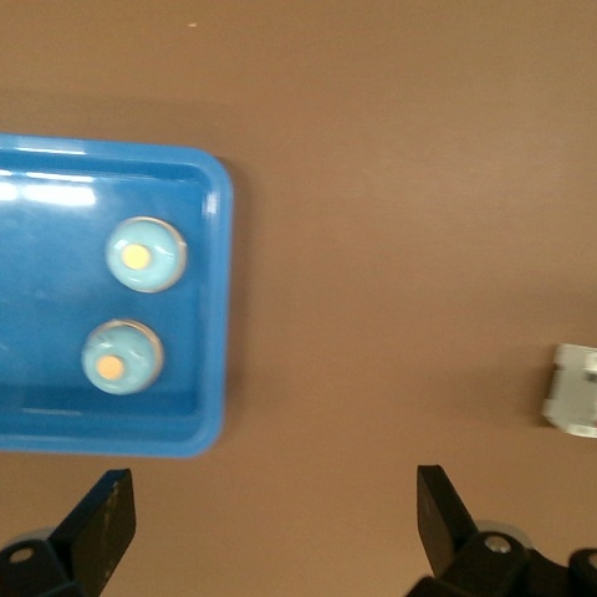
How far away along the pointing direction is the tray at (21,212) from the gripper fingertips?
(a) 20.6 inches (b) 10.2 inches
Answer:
(b) 10.2 inches
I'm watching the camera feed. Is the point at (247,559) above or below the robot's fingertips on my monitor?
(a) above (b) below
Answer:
(b) below
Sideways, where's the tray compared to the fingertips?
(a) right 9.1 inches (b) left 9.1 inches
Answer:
(b) left 9.1 inches
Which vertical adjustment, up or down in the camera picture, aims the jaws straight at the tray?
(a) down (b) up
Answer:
(b) up
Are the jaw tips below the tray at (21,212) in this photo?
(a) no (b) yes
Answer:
(b) yes
